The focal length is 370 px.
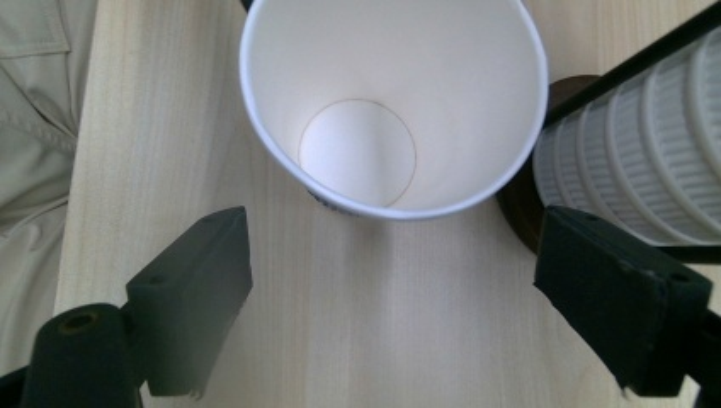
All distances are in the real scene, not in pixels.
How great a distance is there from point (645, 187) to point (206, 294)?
139 millimetres

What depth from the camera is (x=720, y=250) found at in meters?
0.113

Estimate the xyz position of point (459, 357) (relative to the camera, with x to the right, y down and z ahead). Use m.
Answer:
(0.047, 0.073, 0.174)

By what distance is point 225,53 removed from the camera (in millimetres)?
179

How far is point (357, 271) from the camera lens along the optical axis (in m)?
0.173

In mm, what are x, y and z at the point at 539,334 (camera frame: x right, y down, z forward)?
(88, 64, 181)

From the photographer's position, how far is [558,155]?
160 mm

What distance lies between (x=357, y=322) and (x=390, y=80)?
0.349 feet

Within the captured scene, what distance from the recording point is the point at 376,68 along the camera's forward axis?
135 millimetres

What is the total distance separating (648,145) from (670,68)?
24 mm

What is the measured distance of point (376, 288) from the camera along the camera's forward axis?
173 millimetres

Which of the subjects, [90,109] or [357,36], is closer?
[357,36]

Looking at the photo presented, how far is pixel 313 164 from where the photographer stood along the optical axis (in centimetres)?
16.5

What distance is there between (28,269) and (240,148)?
0.512 feet

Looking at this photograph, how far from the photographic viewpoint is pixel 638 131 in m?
0.122

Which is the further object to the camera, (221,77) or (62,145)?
(62,145)

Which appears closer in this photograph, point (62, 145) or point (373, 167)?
point (373, 167)

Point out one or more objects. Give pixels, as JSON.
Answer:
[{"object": "cup", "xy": [391, 102]}]
